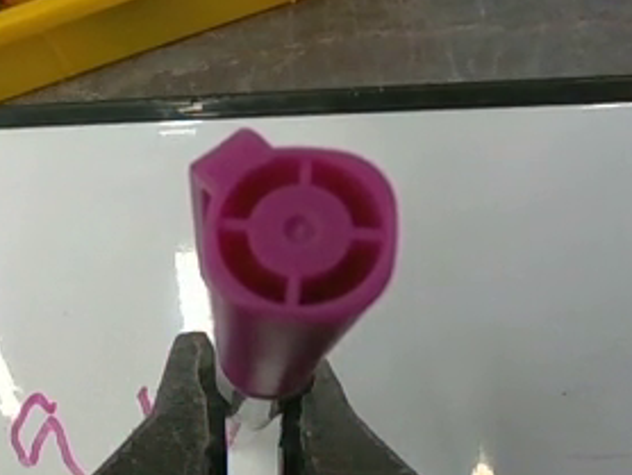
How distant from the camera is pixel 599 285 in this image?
0.18m

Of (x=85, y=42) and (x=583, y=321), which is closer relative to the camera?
(x=583, y=321)

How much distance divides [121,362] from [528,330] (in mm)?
98

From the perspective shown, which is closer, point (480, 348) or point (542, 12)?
point (480, 348)

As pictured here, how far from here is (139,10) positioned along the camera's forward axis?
1.462 ft

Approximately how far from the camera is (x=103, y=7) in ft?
1.40

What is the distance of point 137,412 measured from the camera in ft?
0.72

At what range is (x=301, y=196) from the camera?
5.9 cm

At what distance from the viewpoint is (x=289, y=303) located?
0.199 ft

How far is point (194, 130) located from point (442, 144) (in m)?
0.06

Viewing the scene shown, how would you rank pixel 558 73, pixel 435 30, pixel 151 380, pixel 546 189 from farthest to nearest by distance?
pixel 435 30
pixel 558 73
pixel 151 380
pixel 546 189

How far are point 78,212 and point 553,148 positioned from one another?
0.366 feet

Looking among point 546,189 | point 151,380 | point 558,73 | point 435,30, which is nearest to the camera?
point 546,189

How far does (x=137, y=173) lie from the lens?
209 mm

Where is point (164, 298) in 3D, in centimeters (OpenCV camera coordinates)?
(-3.6, 1.5, 21.2)

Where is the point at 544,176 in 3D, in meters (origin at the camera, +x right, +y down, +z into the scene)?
(0.047, -0.013, 0.185)

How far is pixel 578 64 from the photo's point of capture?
1.372 feet

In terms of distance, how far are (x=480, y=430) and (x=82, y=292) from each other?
101mm

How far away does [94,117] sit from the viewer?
209mm

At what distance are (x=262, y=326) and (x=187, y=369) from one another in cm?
7.0

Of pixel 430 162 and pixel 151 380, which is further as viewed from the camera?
pixel 151 380

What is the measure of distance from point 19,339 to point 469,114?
4.95 inches

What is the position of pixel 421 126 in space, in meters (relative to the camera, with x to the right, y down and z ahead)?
(0.022, -0.024, 0.190)
